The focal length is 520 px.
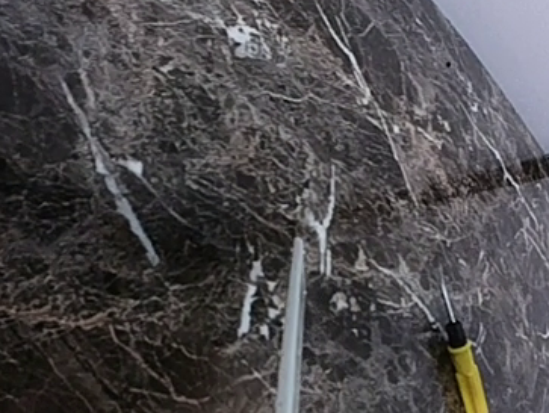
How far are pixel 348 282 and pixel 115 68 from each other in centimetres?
17.7

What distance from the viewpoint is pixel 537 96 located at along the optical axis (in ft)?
2.362

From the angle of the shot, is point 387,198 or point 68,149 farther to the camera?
point 387,198

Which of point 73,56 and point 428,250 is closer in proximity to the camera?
point 73,56

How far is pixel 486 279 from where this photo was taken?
0.470 metres

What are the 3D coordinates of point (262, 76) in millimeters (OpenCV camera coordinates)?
(-7, -73, 286)

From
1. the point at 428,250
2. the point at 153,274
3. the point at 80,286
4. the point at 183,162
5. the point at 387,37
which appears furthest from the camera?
the point at 387,37

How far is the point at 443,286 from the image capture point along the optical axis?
397 millimetres

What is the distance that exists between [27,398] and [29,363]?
0.040ft

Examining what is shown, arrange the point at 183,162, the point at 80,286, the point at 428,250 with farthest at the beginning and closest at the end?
the point at 428,250
the point at 183,162
the point at 80,286

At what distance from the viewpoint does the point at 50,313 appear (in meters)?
0.170

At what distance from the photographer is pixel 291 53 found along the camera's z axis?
0.311 meters

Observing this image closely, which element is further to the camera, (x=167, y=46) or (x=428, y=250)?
(x=428, y=250)

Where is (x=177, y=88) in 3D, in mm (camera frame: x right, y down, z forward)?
(-45, -56, 238)

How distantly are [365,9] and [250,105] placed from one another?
189mm

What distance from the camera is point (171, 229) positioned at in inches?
8.61

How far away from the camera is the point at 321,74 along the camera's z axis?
0.330 meters

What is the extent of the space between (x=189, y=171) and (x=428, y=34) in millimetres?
366

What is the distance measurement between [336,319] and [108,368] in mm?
144

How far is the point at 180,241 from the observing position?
221 mm

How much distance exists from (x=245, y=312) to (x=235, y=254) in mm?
27

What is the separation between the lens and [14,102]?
0.580 feet

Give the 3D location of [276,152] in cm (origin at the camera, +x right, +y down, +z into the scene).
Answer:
(0.1, -2.9, 27.9)
